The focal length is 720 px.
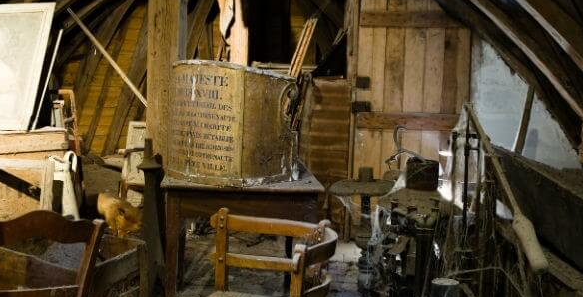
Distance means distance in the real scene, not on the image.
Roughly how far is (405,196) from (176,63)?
1.63 m

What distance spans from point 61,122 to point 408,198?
130 inches

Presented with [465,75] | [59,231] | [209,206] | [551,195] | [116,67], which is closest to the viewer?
[59,231]

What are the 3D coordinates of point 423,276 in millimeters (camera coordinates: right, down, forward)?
(685, 673, 3896)

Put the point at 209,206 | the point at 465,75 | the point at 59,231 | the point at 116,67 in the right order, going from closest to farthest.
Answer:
the point at 59,231, the point at 209,206, the point at 465,75, the point at 116,67

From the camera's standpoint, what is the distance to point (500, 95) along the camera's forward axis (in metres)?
6.74

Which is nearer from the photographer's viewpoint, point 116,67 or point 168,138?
point 168,138

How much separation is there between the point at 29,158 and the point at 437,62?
3889mm

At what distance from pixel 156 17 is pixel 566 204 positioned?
306cm

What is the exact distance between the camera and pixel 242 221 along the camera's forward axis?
360cm

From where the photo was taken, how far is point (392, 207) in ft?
13.7

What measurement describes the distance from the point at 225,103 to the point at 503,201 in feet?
5.26

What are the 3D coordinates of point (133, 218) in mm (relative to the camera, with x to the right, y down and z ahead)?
(-1219, 544, 5471)

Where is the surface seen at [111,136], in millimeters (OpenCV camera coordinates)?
(-2474, -171, 9711)

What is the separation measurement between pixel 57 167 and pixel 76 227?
9.29 ft

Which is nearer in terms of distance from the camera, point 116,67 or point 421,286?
point 421,286

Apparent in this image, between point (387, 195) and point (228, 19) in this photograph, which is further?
point (228, 19)

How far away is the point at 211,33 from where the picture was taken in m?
9.96

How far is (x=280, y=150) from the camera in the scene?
4.44 metres

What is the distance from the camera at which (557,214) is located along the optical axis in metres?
3.36

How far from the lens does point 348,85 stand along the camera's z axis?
716 centimetres

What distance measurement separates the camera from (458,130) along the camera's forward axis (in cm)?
417

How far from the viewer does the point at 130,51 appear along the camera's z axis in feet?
32.8
